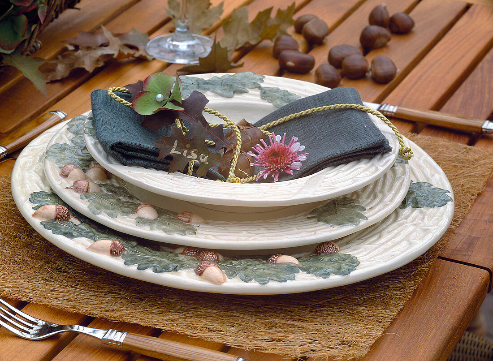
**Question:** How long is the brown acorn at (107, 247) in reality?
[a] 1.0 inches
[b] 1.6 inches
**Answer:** [a]

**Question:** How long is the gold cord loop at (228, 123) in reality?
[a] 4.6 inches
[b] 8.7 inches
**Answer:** [b]

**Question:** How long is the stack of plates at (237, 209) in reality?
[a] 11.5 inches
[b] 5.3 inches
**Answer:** [a]

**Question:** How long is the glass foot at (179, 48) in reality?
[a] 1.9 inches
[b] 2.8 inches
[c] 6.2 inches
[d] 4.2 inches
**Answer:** [b]

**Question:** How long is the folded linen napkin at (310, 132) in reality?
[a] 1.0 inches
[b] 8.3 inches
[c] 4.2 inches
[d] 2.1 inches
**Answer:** [b]

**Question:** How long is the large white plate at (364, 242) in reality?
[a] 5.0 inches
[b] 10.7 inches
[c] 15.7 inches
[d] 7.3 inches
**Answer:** [b]

